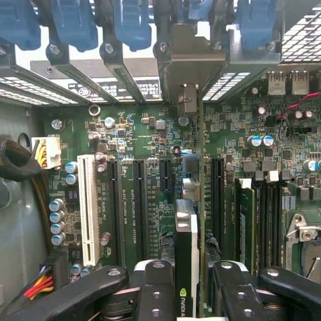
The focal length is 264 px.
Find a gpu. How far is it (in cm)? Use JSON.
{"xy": [187, 241], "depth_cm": 12.6}
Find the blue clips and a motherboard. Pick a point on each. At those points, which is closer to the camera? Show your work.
Blue clips: at (71, 23), depth ≈ 8.4 cm
Motherboard: at (141, 133), depth ≈ 20.9 cm
Comparison: 8.4 < 20.9
Closer: blue clips
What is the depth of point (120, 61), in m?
0.101
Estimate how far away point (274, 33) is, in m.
0.097
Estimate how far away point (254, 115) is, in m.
0.209
